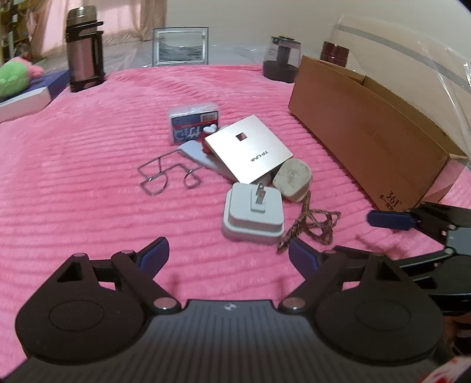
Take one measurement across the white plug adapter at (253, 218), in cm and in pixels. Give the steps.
True size ≈ 5.7 cm
Edge pixels: (251, 241), (258, 186)
Apparent size = √((258 - 251)² + (241 - 186)²) = 55 px
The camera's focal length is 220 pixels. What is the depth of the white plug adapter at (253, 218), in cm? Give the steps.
Depth = focal length · true size / apparent size = 220 · 5.7 / 55 = 22.8 cm
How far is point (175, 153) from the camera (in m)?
0.325
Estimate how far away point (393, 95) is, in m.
0.362
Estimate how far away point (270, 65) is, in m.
0.651
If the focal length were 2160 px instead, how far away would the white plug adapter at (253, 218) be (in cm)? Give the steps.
Depth = focal length · true size / apparent size = 2160 · 5.7 / 55 = 223.9 cm
